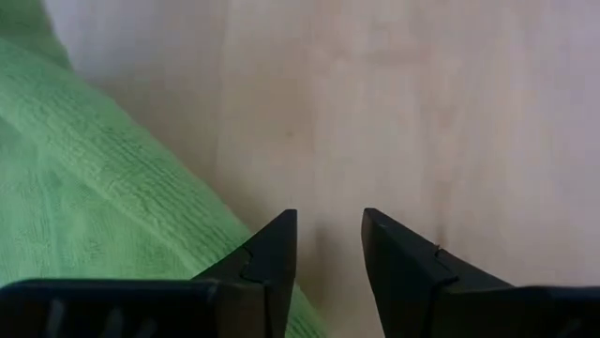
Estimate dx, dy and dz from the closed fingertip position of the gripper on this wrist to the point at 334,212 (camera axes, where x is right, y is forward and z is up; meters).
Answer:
(0.004, 0.024, 0.001)

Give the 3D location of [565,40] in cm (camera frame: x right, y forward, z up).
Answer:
(11.1, 12.6, 5.5)

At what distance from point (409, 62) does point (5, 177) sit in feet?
0.75

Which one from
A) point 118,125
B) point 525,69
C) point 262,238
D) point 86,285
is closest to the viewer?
point 86,285

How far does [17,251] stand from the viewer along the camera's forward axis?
158 mm

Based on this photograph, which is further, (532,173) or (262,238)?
(532,173)

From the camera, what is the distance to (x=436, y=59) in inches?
5.45

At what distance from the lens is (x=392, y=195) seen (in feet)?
0.42

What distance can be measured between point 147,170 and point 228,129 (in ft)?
0.20

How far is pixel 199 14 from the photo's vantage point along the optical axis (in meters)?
0.18

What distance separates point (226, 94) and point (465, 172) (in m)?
0.12

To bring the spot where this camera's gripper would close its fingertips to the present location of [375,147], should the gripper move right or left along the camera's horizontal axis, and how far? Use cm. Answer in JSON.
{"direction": "right", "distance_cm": 2.2}

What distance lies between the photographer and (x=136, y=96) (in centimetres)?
17.7

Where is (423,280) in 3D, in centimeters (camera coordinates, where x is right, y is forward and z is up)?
(2.5, 6.3, -2.2)

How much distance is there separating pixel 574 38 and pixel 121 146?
7.17 inches

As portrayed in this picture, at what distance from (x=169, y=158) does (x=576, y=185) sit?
0.492 ft

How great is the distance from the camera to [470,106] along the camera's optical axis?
13.0 cm

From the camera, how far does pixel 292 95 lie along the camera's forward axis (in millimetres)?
152

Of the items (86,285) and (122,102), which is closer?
(86,285)

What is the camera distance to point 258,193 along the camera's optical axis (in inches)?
5.67

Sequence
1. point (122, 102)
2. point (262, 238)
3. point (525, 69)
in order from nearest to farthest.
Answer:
point (262, 238) < point (525, 69) < point (122, 102)

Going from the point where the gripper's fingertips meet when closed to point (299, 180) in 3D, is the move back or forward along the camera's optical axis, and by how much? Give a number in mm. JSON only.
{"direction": "forward", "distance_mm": 31}

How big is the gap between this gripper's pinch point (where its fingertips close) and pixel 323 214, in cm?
2.4

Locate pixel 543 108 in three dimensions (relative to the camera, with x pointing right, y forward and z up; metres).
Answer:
(0.098, 0.122, 0.026)

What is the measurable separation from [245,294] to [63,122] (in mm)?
96

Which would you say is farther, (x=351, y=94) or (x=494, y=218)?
(x=351, y=94)

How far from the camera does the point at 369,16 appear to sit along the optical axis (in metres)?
0.15
